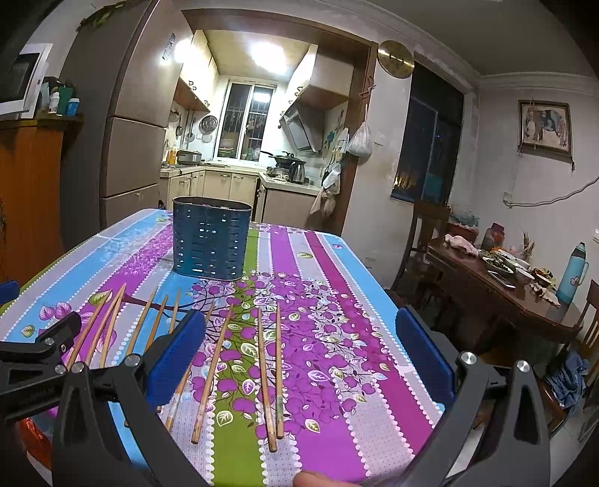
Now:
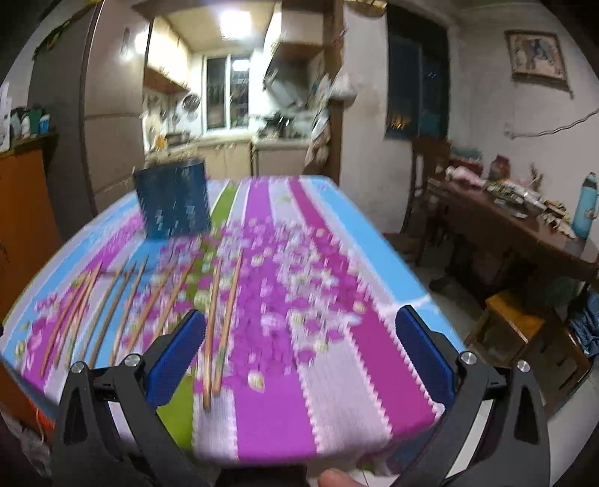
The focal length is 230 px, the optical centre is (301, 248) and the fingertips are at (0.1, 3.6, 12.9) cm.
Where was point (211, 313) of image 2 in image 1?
[262, 365]
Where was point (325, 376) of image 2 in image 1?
[365, 420]
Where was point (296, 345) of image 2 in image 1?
[340, 396]
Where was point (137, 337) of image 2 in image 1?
[185, 380]
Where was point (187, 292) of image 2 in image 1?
[232, 340]
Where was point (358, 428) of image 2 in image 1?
[392, 456]
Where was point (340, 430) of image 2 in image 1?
[380, 459]
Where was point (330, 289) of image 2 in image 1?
[360, 349]
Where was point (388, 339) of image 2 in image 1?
[408, 391]
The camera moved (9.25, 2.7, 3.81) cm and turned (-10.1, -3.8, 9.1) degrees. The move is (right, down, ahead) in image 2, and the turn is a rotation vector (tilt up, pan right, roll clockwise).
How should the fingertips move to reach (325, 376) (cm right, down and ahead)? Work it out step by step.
Same point in image 1: (365, 420)
Lens distortion: too large to triangulate
Depth by eye ≈ 18.5 cm
Right of the camera ≈ 2.2 cm
Down from the camera ≈ 11.7 cm
From the fingertips = (right, down, depth) − fingertips = (2.2, 11.7, 18.5) − (0.1, 3.6, 12.9) = (2.1, 8.1, 5.6) cm
Between the fingers? no
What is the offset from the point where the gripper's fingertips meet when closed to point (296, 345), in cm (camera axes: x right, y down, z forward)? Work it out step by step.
Same point in image 1: (340, 396)
Lens distortion: too large to triangulate
Depth by eye ≈ 21.7 cm
Right of the camera ≈ -0.5 cm
Down from the camera ≈ 9.8 cm
From the fingertips = (right, down, depth) − fingertips = (-0.5, 9.8, 21.7) − (0.1, 3.6, 12.9) = (-0.6, 6.2, 8.8) cm
Between the fingers? no
